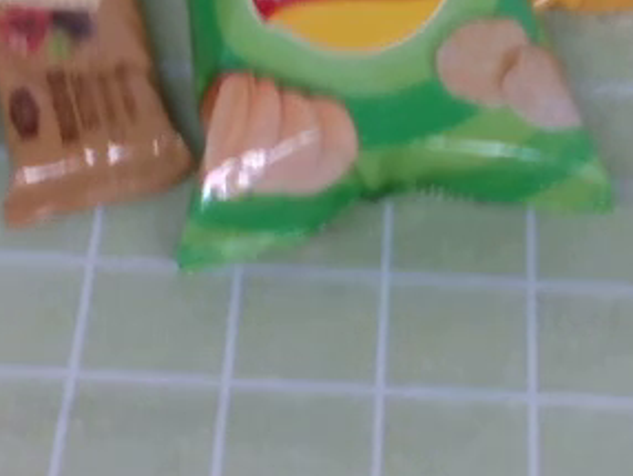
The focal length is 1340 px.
Depth to the surface at (x=468, y=311), please. -> 42.9 centimeters.
What distance is the surface at (x=131, y=94) from the camera at? -> 44.6 centimeters.
How far would I have to move to get from the surface at (x=131, y=94) to the surface at (x=284, y=224) in a straight line? -> 7.2 centimeters.
